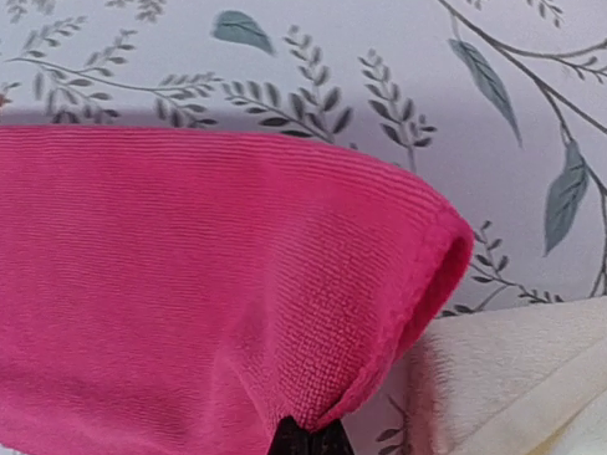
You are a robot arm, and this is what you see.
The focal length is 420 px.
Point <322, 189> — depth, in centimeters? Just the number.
11.2
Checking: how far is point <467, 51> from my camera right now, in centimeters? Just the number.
12.3
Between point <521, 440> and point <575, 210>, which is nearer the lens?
point <521, 440>
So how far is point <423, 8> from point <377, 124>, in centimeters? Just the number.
4.3
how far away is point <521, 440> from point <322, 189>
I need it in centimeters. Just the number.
9.2
